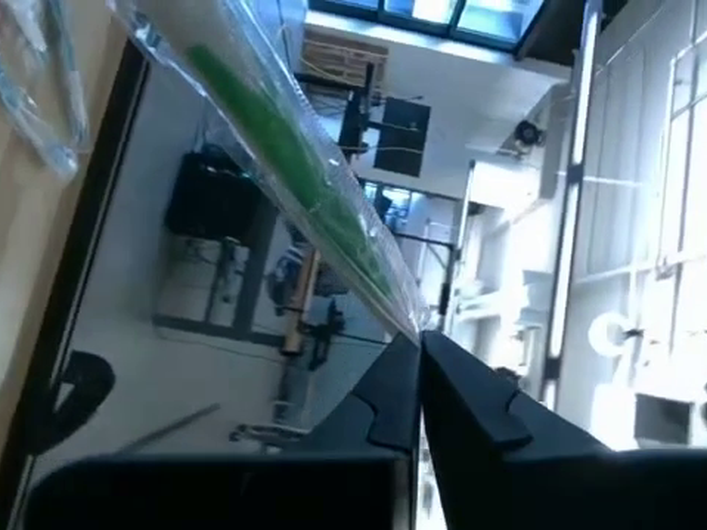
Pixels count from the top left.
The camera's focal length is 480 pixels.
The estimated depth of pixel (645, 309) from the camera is 3.1 m.
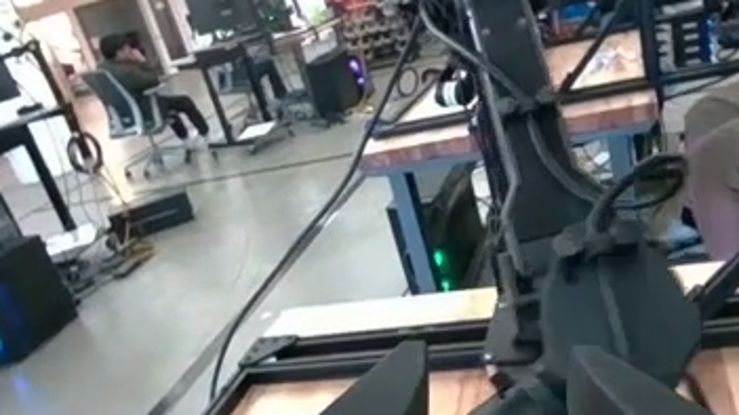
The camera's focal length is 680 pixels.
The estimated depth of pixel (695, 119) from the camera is 2.0 m.
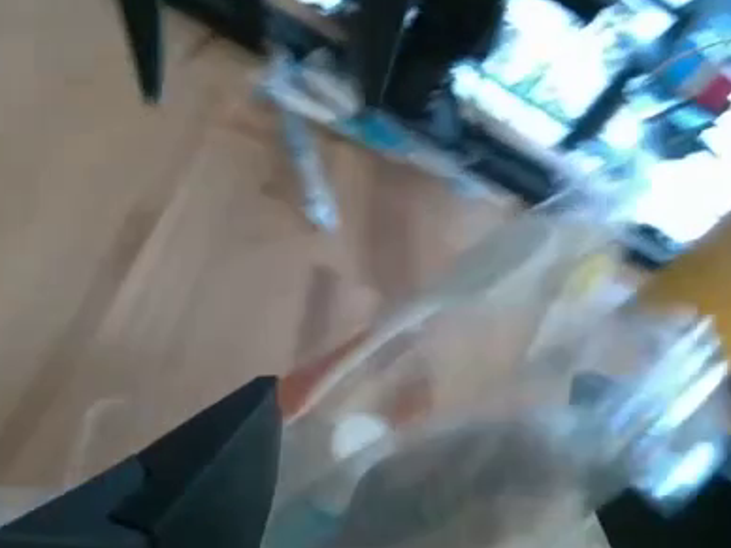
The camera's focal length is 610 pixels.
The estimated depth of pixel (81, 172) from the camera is 0.3 m.
